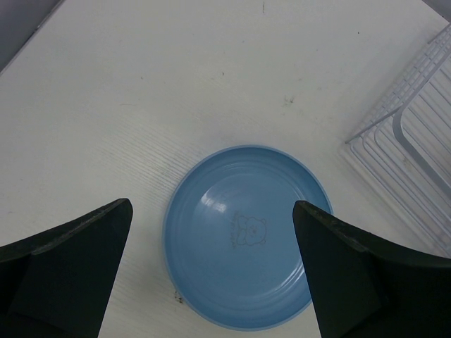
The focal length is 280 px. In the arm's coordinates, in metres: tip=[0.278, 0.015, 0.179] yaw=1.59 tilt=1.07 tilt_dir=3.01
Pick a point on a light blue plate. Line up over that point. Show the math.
Light blue plate: pixel (246, 236)
Going straight down, the gripper lands at: (181, 211)
Error right in the picture ~ 0.076 m
Error up in the picture ~ -0.027 m
Picture right, in the arm's axes = (cos(yaw), sin(yaw)) = (cos(1.59), sin(1.59)) = (-0.019, 1.000)
Picture up, in the arm's axes = (-sin(yaw), cos(yaw)) = (-1.000, -0.019)
Move = error right * picture right + error up * picture up = 0.076 * (-0.019, 1.000) + (-0.027) * (-1.000, -0.019) = (0.026, 0.077) m
New position = tip + move = (0.278, 0.015) + (0.026, 0.077) = (0.304, 0.092) m
Length of the move = sqrt(0.026**2 + 0.077**2) = 0.081 m
Lined up already (within 0.02 m)? 0.081 >= 0.02, so no
